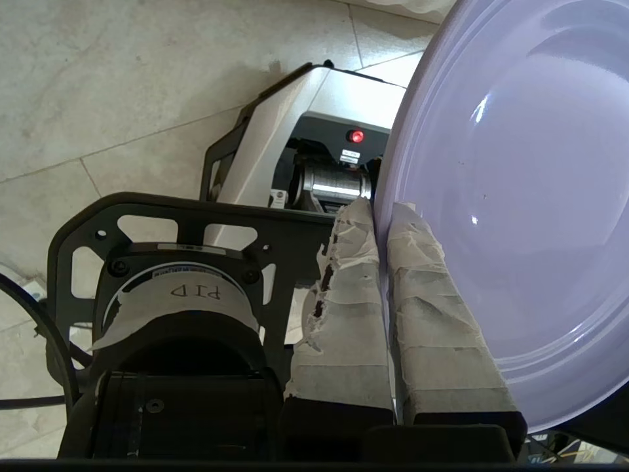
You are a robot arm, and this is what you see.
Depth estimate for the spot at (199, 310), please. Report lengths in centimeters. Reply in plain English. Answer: The z-distance from the camera to the spot at (199, 310) is 20.9 cm.
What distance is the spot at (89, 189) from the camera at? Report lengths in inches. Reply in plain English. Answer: The spot at (89, 189) is at a depth of 39.7 in.
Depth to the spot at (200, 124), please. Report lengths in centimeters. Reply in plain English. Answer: Relative to the camera, the spot at (200, 124) sits at a depth of 102.3 cm.
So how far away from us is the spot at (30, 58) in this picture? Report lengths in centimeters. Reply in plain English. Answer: The range from the camera to the spot at (30, 58) is 89.9 cm.
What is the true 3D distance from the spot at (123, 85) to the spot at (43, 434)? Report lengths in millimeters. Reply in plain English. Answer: From the spot at (123, 85) to the spot at (43, 434) it is 930 mm.
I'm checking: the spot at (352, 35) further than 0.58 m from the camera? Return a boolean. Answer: True
